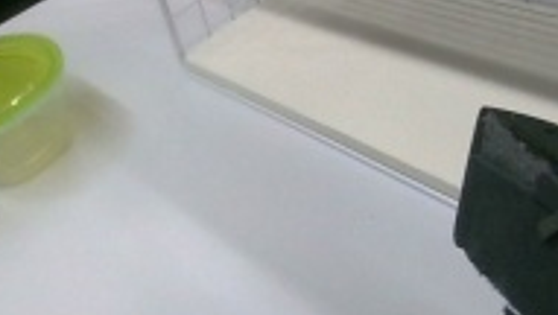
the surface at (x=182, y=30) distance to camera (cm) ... 50
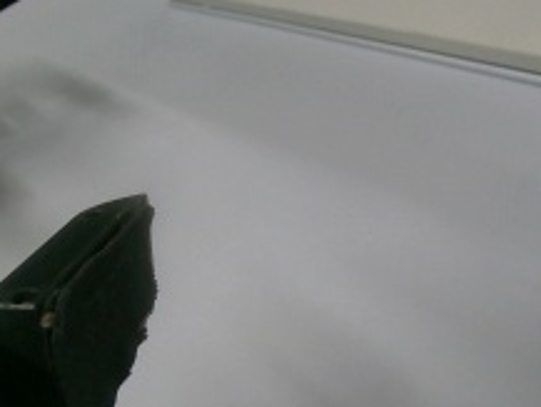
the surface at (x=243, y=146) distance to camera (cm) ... 27
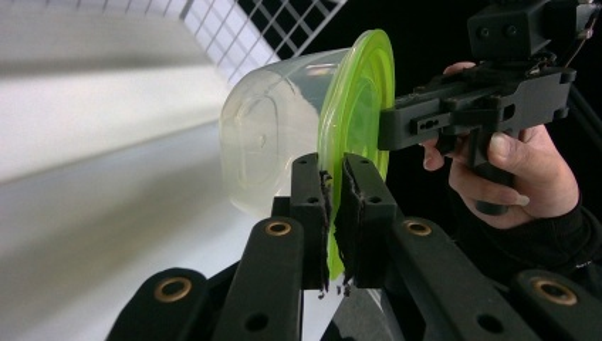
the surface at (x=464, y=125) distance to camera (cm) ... 18
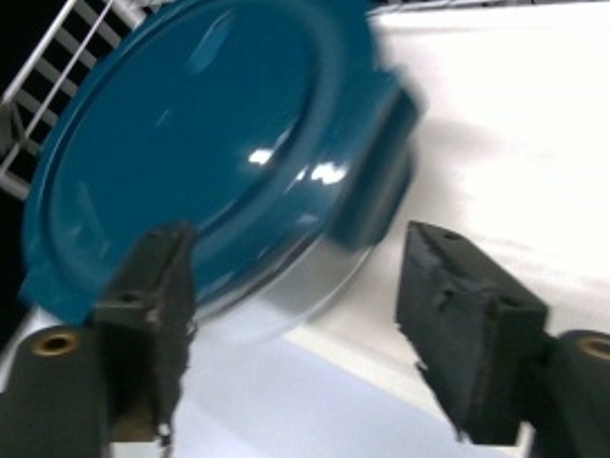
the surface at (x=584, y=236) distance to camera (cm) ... 34
